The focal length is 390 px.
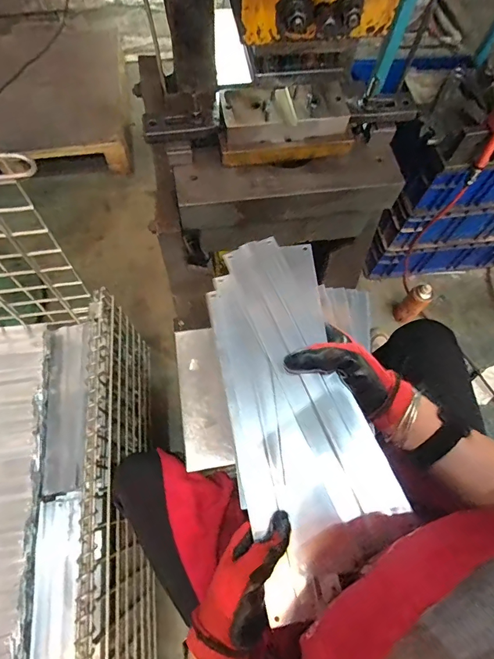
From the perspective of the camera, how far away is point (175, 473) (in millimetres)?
591

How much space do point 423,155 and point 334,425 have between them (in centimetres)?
80.6

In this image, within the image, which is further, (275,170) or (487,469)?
(275,170)

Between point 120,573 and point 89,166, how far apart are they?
1291 mm

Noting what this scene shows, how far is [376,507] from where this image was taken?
360 mm

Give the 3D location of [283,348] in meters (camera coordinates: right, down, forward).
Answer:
(0.038, 0.020, 0.413)

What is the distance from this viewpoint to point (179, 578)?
0.54 metres

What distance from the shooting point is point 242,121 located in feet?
1.91

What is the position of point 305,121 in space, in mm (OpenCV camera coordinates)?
(88, -311, 588)

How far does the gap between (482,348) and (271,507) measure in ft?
3.90

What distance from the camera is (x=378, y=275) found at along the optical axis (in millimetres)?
1341

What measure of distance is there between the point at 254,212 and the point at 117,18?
1.55 metres

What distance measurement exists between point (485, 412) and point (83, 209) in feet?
5.05

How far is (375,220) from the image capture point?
0.79 m

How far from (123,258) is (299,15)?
1097 millimetres

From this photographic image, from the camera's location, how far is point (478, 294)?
135.2cm

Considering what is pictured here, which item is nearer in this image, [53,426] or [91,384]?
[91,384]

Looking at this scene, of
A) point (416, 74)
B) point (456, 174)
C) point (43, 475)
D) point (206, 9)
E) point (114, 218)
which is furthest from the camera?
point (114, 218)

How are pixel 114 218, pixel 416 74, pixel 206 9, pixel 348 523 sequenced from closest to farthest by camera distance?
1. pixel 348 523
2. pixel 206 9
3. pixel 416 74
4. pixel 114 218

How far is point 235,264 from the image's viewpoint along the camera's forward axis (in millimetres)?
449

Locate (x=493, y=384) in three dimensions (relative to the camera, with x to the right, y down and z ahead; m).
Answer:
(0.762, 0.172, 1.218)

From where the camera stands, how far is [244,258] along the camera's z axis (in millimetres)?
448

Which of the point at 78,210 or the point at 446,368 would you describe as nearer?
the point at 446,368
